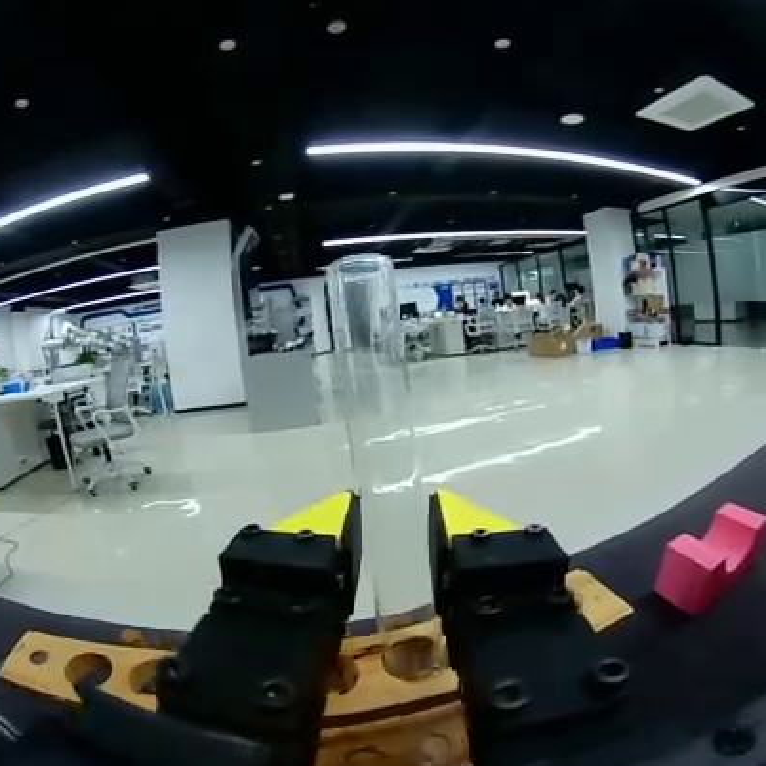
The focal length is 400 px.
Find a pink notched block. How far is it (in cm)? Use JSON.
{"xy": [700, 570], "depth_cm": 15.7}
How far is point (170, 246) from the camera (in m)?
4.306
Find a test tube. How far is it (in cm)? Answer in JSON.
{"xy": [368, 338], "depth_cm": 8.8}
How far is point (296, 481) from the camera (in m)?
2.386
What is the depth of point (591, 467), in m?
2.131
